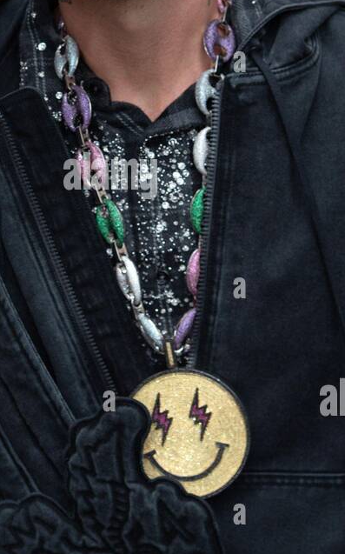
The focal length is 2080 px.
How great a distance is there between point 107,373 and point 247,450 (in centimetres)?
20

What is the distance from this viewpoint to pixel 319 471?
2634 mm

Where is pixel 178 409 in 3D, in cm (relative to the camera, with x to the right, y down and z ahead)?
(1, 16, 260)

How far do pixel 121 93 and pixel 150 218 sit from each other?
0.17 metres

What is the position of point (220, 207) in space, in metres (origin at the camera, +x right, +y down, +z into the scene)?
(0.06, -0.09, 2.61)

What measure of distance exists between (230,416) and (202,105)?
0.40 metres

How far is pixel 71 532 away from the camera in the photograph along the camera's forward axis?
2576mm

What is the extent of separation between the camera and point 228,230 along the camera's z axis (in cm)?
260

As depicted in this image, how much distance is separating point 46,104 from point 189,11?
220 mm

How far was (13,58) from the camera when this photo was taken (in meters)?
2.78

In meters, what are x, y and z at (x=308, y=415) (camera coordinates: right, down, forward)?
(0.17, 0.17, 2.63)

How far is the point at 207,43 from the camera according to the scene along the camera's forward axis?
270cm

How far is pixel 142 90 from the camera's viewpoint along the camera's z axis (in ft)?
8.90

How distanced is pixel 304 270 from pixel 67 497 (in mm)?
408

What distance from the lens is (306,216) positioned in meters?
2.61

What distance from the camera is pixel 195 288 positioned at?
2676mm

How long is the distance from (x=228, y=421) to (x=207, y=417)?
3 cm

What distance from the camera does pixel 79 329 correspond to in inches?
104
